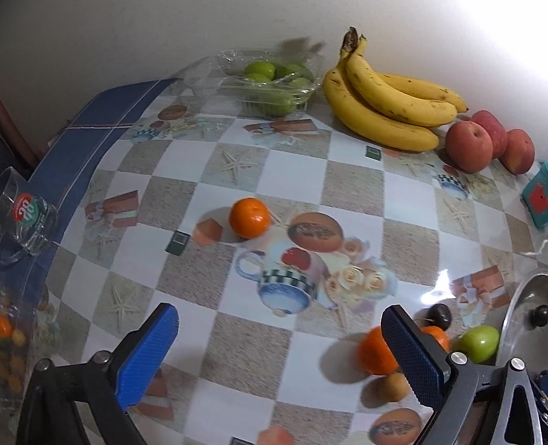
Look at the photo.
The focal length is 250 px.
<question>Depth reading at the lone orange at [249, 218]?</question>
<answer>20.7 cm</answer>
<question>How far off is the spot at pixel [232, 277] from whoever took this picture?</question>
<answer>21.1 cm</answer>
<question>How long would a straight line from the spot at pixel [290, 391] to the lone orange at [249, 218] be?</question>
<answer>14.9 cm</answer>
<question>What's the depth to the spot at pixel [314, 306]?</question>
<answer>19.5 cm</answer>
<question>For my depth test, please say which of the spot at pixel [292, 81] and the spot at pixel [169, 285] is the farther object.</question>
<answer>The spot at pixel [292, 81]</answer>
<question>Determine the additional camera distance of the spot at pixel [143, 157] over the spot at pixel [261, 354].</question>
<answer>10.7 cm</answer>
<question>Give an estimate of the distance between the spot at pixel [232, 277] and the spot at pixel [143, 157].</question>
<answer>20.5 cm</answer>
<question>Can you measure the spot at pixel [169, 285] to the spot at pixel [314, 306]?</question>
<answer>13.3 cm</answer>
